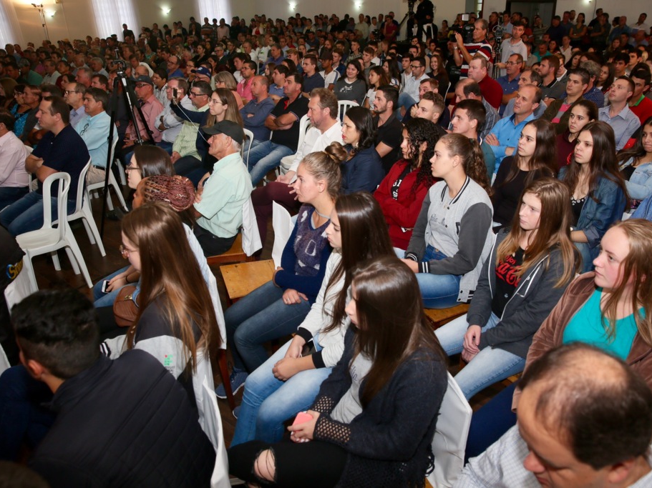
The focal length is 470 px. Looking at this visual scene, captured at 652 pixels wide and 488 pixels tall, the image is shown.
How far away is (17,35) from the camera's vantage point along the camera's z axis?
14.6m

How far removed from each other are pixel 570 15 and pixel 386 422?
501 inches

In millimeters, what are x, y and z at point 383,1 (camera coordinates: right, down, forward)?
(1791, -7596, 14782)

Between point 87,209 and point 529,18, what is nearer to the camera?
point 87,209

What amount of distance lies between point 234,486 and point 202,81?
3.88m

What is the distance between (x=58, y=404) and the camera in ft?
3.96

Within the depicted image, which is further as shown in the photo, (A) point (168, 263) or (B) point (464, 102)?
(B) point (464, 102)

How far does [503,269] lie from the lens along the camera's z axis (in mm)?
2023

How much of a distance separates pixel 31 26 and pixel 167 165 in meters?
15.8

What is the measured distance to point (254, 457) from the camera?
153 cm

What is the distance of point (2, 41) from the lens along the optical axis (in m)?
14.3

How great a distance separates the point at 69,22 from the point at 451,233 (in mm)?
17017

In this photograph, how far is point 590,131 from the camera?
2521 millimetres

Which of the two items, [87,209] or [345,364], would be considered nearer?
[345,364]

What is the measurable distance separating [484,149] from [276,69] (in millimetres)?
3177

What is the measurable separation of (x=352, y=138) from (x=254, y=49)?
8.59 metres

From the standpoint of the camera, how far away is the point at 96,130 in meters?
4.26

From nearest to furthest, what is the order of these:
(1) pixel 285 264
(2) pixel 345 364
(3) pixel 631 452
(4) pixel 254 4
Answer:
(3) pixel 631 452, (2) pixel 345 364, (1) pixel 285 264, (4) pixel 254 4

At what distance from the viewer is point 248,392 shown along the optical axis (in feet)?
6.31

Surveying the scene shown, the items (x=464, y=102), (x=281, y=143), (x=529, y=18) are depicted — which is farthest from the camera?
(x=529, y=18)

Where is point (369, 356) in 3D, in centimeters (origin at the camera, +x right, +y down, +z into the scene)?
(13, 34, 145)

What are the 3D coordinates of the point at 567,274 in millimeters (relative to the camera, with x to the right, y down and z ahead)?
(943, 120, 1830)

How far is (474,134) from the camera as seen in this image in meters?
3.41
